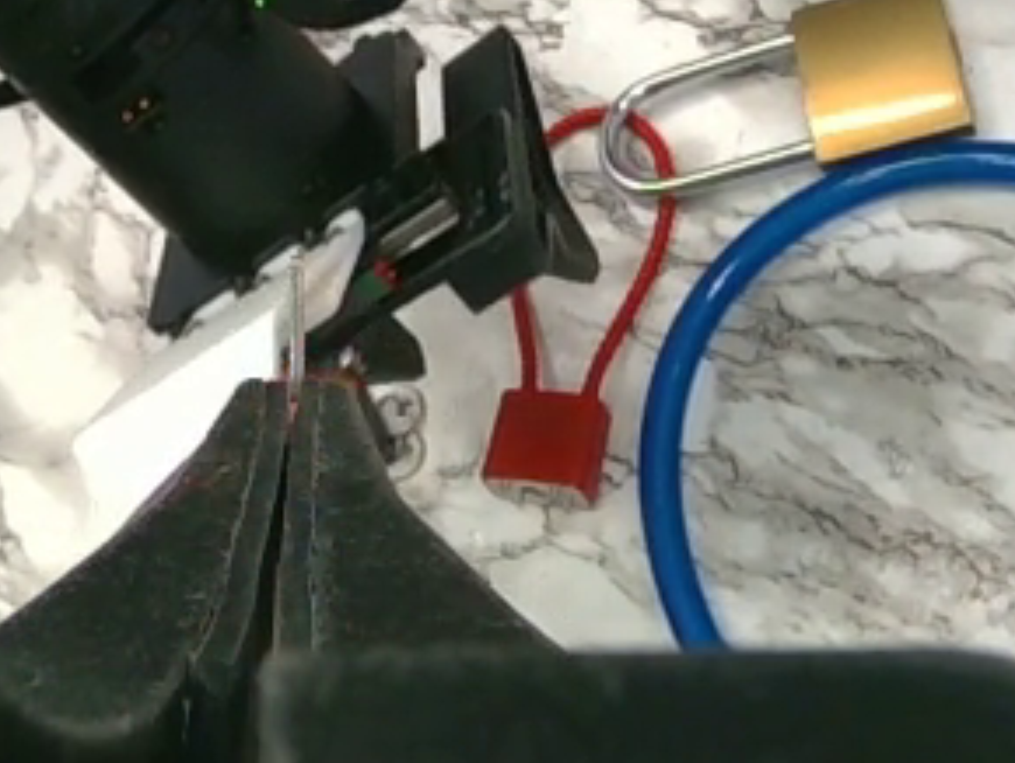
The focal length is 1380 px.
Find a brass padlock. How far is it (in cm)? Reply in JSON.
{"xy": [880, 54], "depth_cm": 41.3}
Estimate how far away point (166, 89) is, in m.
0.29
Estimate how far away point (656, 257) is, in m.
0.44
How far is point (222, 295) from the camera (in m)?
0.31
